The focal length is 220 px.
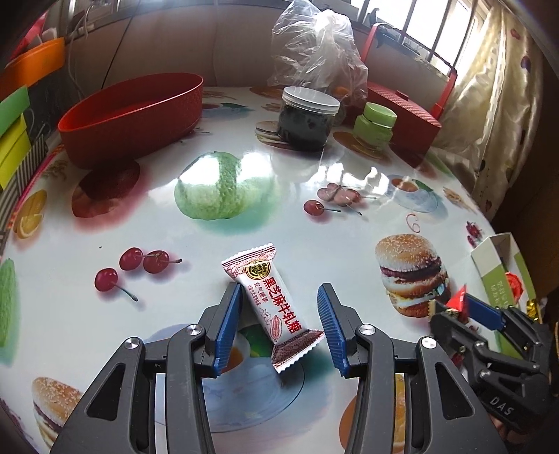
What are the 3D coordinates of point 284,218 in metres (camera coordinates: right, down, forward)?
(0.005, -0.013, 0.169)

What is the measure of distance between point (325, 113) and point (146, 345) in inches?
10.09

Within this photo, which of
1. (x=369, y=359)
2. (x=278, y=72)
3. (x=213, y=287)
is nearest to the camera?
(x=369, y=359)

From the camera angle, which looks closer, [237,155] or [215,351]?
[215,351]

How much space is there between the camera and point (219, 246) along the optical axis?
144 millimetres

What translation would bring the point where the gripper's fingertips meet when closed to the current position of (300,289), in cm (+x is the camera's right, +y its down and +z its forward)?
(1.5, 0.1, 0.6)

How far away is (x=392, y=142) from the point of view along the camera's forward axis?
32.8 cm

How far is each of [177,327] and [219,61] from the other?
0.468m

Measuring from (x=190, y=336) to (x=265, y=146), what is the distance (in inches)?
8.23

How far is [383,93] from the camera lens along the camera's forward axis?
0.973 ft

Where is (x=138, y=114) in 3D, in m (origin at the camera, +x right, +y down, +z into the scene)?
(-0.131, -0.114, 0.148)

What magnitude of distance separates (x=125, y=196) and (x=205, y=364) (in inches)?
6.34

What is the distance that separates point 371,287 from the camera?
0.478ft

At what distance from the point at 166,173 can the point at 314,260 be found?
0.501 ft

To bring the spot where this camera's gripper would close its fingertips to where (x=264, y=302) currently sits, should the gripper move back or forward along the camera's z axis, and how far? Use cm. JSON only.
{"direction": "back", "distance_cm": 1.9}

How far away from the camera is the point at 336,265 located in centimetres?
15.2

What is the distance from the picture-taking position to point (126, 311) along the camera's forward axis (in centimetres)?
10.4

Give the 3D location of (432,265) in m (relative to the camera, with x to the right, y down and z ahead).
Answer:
(0.151, 0.030, 0.170)

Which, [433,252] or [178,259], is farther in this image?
[433,252]

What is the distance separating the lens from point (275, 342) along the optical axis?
0.347ft

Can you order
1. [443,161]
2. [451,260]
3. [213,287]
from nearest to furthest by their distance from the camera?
1. [213,287]
2. [451,260]
3. [443,161]

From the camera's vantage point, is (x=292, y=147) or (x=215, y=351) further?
(x=292, y=147)

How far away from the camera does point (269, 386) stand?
0.097 m

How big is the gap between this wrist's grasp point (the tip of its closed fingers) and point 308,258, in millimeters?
35

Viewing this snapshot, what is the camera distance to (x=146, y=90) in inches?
9.95

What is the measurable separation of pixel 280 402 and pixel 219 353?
0.187ft

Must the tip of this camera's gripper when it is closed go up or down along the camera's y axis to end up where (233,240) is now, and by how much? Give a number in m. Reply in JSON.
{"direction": "up", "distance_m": 0.031}
